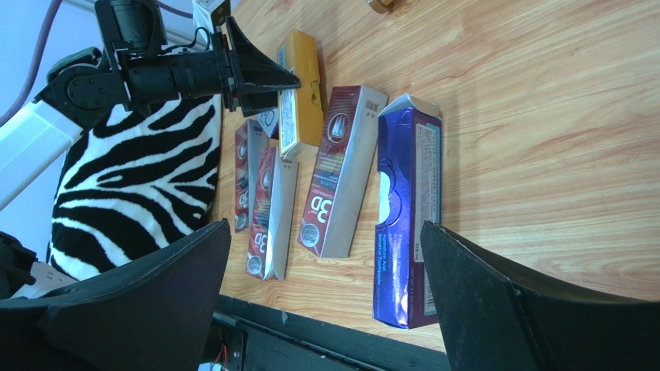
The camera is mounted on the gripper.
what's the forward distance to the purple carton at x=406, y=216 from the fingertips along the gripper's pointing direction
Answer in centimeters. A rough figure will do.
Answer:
7 cm ahead.
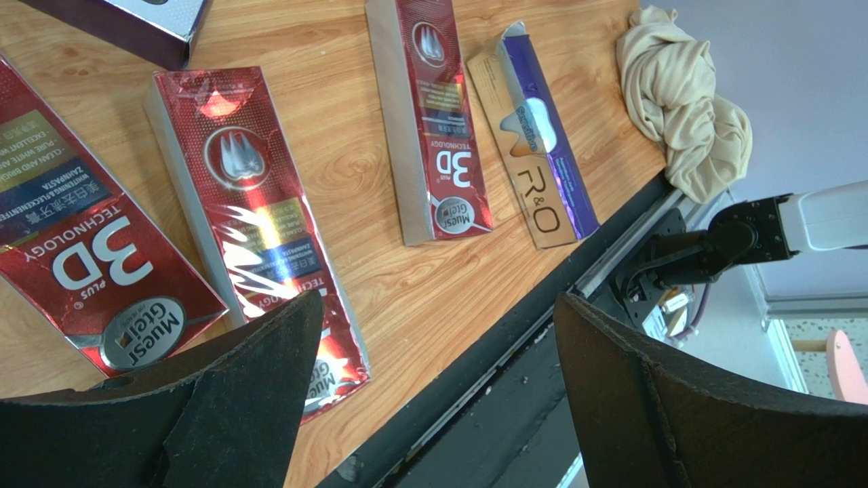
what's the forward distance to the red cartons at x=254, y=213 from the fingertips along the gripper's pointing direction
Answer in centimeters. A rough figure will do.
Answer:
8 cm ahead.
